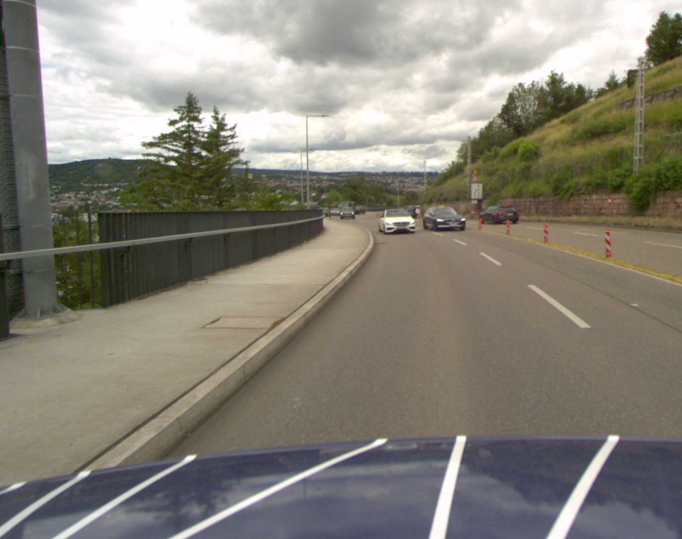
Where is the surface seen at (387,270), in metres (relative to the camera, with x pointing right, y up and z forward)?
(1.35, -0.04, 12.22)

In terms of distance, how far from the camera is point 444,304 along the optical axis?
24.8ft

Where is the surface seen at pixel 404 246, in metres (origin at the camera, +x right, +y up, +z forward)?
(2.83, 0.95, 18.94)

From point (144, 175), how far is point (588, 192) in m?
28.5

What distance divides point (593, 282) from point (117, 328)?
7.84 m

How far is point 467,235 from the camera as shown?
22.5m

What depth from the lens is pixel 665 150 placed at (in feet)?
62.4

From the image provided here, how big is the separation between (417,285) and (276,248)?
19.9 feet

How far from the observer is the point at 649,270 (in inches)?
348

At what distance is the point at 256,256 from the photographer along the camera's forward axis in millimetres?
12647

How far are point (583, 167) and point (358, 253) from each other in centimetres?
2018

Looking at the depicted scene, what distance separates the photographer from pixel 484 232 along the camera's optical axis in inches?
947

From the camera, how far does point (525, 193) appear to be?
3392 centimetres

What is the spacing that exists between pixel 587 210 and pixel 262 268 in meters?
21.2

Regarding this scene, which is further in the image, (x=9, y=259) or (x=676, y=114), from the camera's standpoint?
(x=676, y=114)

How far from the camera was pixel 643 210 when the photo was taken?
19082 mm

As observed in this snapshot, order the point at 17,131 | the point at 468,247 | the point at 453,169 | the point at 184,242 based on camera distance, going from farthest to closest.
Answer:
1. the point at 453,169
2. the point at 468,247
3. the point at 184,242
4. the point at 17,131

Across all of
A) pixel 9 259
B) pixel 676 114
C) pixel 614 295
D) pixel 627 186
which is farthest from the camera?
pixel 676 114

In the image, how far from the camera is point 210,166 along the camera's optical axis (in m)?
31.4

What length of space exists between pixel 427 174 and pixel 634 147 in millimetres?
50277

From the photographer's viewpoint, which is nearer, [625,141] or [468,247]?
[468,247]

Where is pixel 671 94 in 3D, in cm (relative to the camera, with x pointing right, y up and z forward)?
(2390, 1248, 2668)

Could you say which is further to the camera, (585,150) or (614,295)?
(585,150)
